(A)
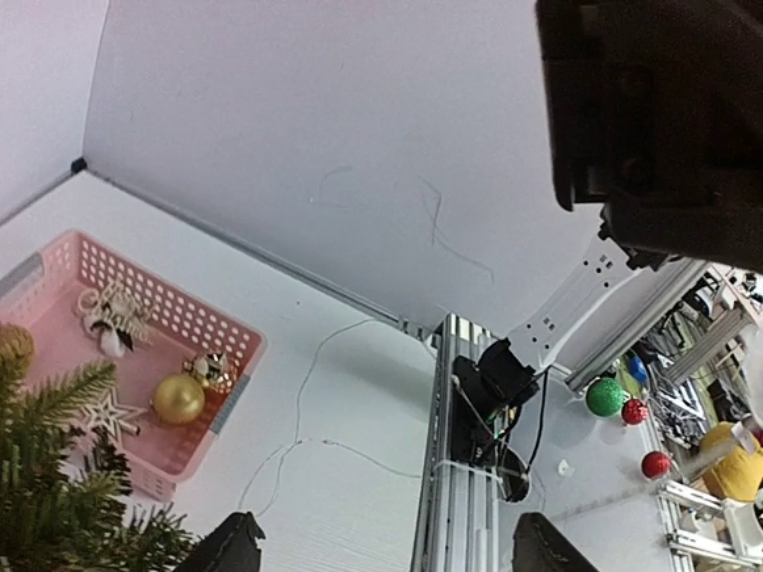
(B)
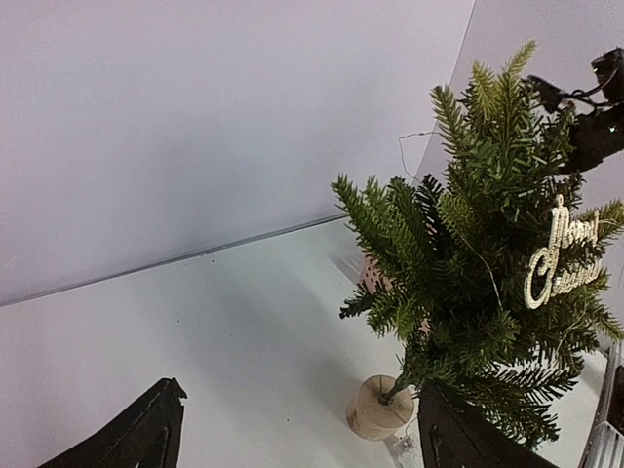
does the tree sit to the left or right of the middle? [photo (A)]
Left.
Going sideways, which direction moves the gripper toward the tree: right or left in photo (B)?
Right.
